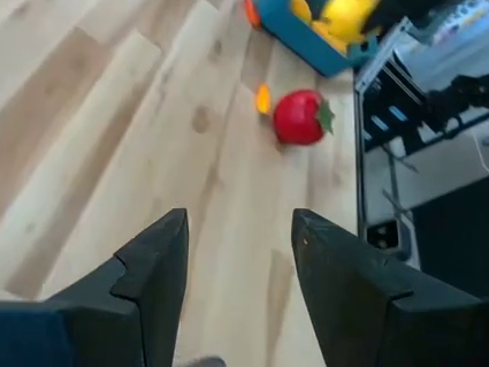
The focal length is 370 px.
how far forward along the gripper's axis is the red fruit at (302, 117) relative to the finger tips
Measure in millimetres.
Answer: 314 millimetres.
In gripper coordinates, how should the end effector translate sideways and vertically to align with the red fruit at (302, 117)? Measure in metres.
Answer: Right: 0.091 metres and down: 0.040 metres.
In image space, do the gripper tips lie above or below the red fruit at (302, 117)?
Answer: Below.
